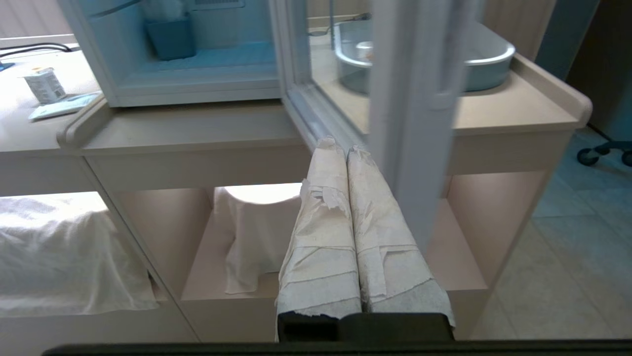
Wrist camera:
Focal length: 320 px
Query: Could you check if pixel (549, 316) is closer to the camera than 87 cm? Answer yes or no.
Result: no
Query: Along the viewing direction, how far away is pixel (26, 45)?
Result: 103.7 cm
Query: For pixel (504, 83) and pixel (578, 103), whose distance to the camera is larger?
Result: pixel (504, 83)
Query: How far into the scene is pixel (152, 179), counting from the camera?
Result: 57.6 cm
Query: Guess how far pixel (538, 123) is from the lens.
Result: 51.0 cm
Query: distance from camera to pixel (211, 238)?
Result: 100.2 cm
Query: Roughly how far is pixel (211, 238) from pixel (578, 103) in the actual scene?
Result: 94.7 cm
